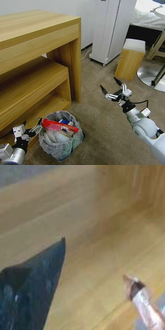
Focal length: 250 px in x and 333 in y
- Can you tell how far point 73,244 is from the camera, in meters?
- about 0.510 m
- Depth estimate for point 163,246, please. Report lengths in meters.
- about 0.518 m
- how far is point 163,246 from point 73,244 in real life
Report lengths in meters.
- about 0.188 m
